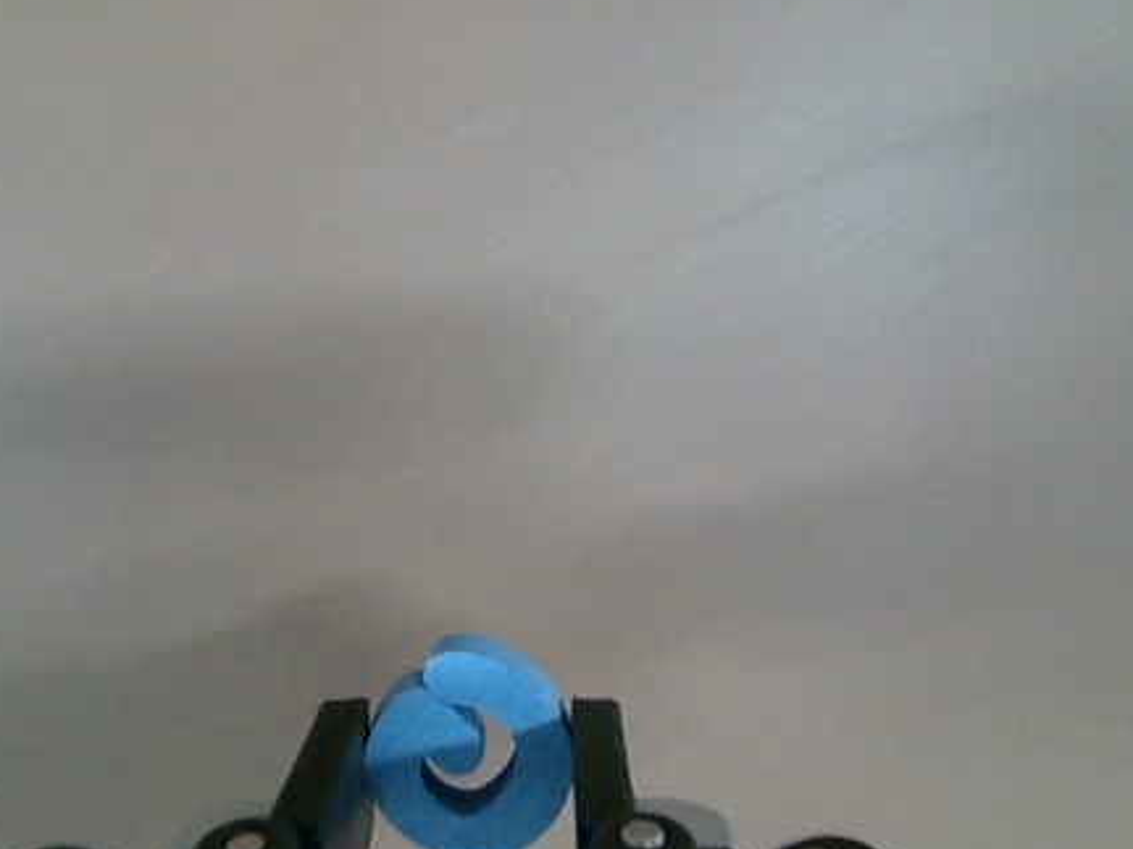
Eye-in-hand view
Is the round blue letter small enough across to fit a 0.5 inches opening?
No
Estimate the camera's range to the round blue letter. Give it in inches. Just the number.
5.9
